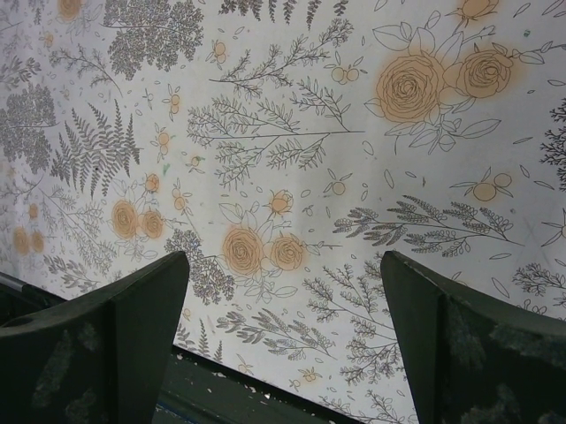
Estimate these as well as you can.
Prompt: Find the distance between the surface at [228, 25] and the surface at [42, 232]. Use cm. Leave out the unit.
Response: 34.7

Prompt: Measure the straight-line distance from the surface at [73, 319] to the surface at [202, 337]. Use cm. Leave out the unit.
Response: 25.7

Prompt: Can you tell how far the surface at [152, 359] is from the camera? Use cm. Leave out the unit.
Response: 11.2

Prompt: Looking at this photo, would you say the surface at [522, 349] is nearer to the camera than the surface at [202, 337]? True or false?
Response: True

